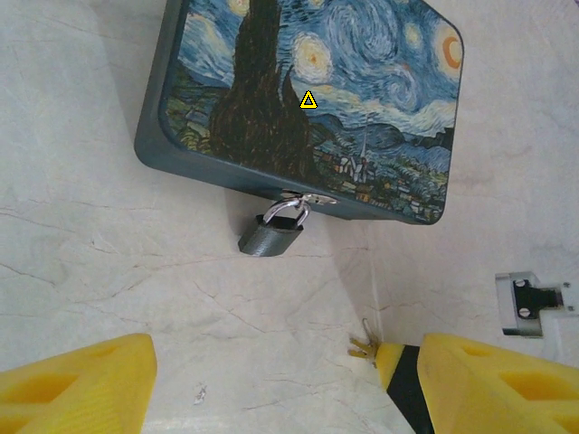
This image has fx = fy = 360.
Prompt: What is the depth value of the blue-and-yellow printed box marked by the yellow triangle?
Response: 16.4 cm

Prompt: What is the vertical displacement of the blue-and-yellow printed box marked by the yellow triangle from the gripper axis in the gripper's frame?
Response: Up by 5.0 cm

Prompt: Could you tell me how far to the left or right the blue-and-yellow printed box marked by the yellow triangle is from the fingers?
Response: Right by 1.0 cm

